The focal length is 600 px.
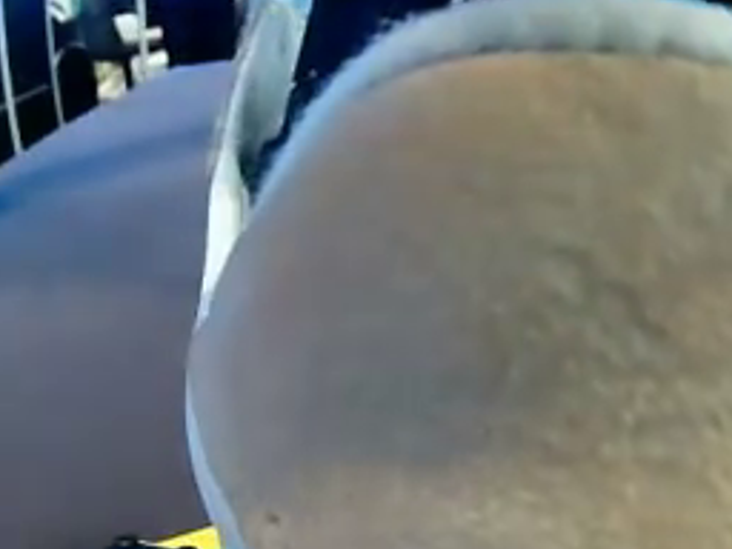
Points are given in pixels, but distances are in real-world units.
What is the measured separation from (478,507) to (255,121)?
0.08 metres

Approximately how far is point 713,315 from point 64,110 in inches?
138.35

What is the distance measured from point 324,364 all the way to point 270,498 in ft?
0.05

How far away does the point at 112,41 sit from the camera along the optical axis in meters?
3.25

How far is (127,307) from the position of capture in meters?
0.24

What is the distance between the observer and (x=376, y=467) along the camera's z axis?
48 millimetres

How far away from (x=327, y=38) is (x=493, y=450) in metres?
0.07

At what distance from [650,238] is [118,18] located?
4164 millimetres

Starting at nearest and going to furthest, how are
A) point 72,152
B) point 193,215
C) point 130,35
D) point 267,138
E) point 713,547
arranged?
1. point 713,547
2. point 267,138
3. point 193,215
4. point 72,152
5. point 130,35

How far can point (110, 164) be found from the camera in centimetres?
44.2

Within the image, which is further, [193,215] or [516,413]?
[193,215]

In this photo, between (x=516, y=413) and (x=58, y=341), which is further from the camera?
(x=58, y=341)

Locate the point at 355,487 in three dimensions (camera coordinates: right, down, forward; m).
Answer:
(-0.001, 0.018, 0.048)

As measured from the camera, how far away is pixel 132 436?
17.5 cm

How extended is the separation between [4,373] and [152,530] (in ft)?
0.38

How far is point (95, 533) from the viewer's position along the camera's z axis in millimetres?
142

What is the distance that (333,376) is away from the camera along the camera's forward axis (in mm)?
49

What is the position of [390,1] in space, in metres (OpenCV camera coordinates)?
(0.002, -0.041, 0.085)

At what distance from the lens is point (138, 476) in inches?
6.29

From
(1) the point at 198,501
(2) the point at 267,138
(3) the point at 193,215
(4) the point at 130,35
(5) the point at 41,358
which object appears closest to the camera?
(2) the point at 267,138

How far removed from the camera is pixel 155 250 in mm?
292

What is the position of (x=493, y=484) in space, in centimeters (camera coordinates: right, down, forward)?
(0.9, 1.6, 4.4)

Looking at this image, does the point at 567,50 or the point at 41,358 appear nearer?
the point at 567,50
